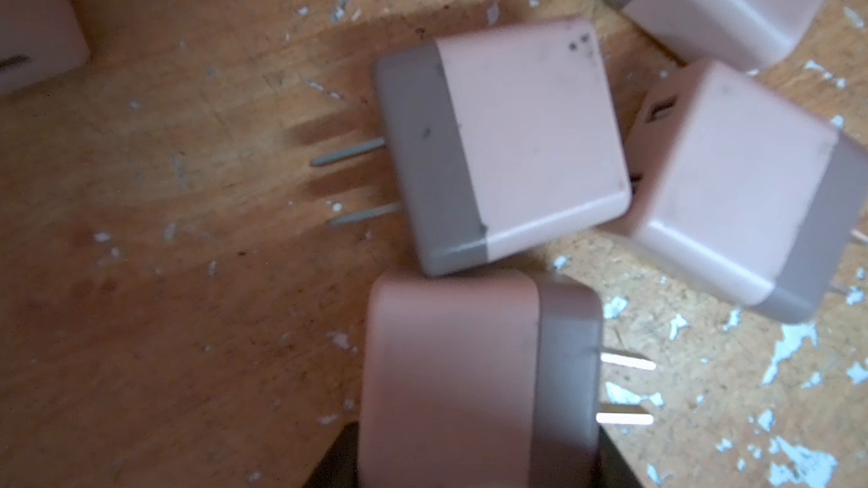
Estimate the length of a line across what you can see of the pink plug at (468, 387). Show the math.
Actual size ~ 4.5 cm
Endpoints: (363, 384), (597, 392)
Apparent size = sqrt((597 - 363)**2 + (392 - 384)**2) = 234 px
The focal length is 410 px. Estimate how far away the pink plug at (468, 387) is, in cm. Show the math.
Depth = focal length * actual size / apparent size = 410 * 4.5 / 234 = 7.9 cm
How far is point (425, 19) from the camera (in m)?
0.10
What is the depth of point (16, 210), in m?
0.09
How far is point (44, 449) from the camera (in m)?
0.09
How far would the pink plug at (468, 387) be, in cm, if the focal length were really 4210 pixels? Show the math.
Depth = focal length * actual size / apparent size = 4210 * 4.5 / 234 = 81.0 cm
